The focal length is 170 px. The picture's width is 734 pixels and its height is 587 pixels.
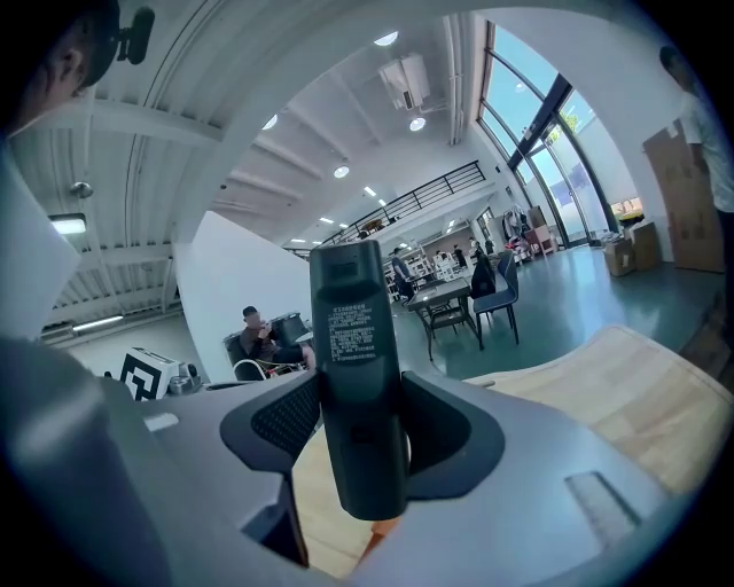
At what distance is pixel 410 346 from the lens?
2209 millimetres

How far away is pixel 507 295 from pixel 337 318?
1.74m

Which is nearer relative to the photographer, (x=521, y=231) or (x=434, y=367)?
(x=434, y=367)

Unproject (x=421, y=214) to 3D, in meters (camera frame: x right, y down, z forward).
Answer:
(1.872, -2.438, 5.331)

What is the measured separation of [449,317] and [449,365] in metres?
0.48

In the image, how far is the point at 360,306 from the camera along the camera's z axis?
98 millimetres

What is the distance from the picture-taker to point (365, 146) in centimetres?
507.0

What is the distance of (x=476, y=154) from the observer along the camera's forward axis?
4.14 meters

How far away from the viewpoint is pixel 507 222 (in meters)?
3.86

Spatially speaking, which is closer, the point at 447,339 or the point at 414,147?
the point at 447,339

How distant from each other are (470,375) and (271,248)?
4155 millimetres

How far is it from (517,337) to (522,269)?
2.97m

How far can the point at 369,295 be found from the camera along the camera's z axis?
0.10 m

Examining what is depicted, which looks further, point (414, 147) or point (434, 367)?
point (414, 147)

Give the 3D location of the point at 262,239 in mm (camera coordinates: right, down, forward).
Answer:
(-2349, -1136, 3558)

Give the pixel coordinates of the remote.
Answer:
(357, 367)

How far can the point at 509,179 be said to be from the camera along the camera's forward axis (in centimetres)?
334.3

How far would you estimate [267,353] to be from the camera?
5.831ft
